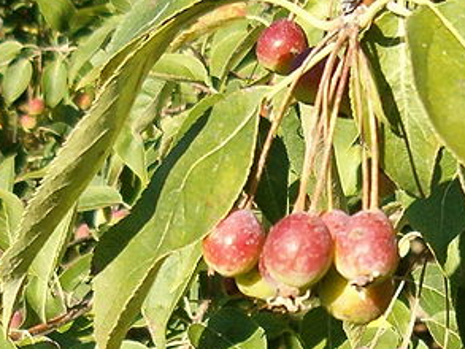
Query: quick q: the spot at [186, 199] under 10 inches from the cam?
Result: no
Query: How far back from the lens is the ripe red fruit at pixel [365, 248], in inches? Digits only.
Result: 13.2
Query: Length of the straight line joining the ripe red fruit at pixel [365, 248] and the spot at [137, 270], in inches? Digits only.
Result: 2.0
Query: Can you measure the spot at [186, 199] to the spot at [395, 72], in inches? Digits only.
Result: 2.6
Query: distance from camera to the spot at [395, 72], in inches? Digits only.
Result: 15.0
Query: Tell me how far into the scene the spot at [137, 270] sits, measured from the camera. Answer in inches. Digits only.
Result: 13.6
